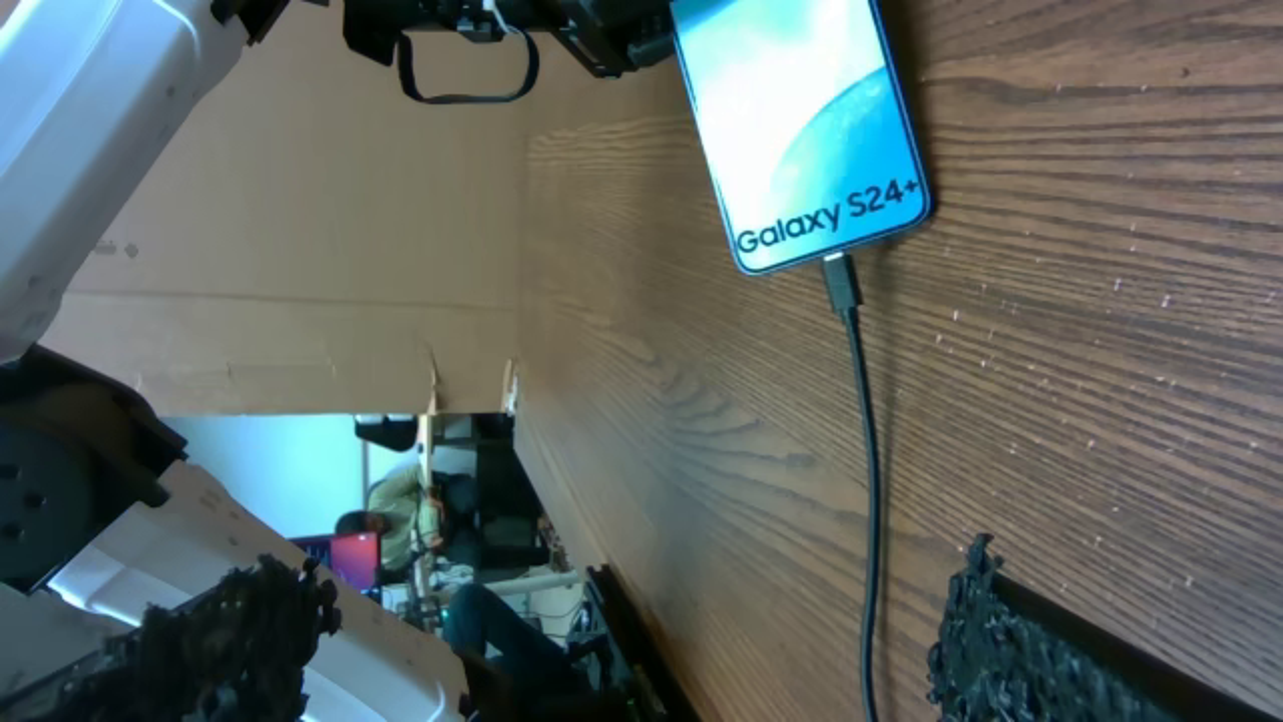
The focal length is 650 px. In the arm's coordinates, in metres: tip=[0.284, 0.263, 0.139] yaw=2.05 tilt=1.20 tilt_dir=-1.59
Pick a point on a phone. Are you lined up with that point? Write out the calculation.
Phone: pixel (786, 61)
Where the gripper would land, going straight down: (1210, 515)
Gap right in the picture ~ -0.115 m
Gap up in the picture ~ 0.156 m
Picture right, in the arm's axes = (cos(yaw), sin(yaw)) = (cos(2.05), sin(2.05)) = (-0.461, 0.887)
Picture up, in the arm's axes = (-sin(yaw), cos(yaw)) = (-0.887, -0.461)
Move = gap right * picture right + gap up * picture up = -0.115 * (-0.461, 0.887) + 0.156 * (-0.887, -0.461) = (-0.085, -0.174) m
Target = tip + move = (0.284, 0.263) + (-0.085, -0.174) = (0.199, 0.089) m
Length of the move = sqrt((-0.085)**2 + (-0.174)**2) = 0.194 m
Lined up (within 0.02 m)? 0.194 >= 0.02, so no
